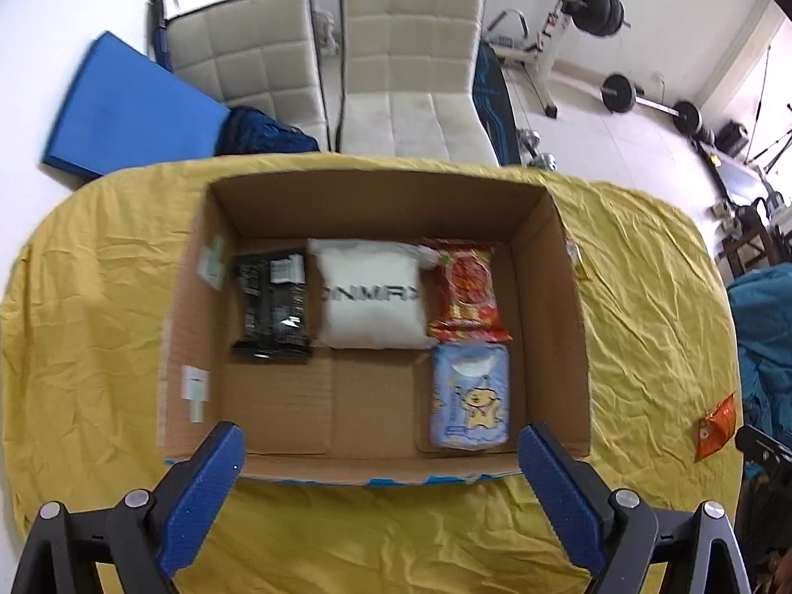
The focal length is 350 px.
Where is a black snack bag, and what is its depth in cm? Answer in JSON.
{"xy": [273, 283], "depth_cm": 35.1}
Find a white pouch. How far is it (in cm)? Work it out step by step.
Position in the image: (372, 302)
Endpoints: (371, 348), (373, 241)
Span in the image = sqrt((373 - 371)^2 + (348 - 241)^2) = 107 px
Actual span ≈ 10.5 cm
Distance = focal length * actual span / span in the image = 350 * 10.5 / 107 = 34.3 cm
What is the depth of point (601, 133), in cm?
152.6
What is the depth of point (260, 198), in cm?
31.9
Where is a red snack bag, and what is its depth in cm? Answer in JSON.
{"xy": [465, 276], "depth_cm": 34.7}
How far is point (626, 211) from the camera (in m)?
0.43
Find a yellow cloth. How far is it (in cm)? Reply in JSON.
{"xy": [356, 582], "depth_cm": 28.6}
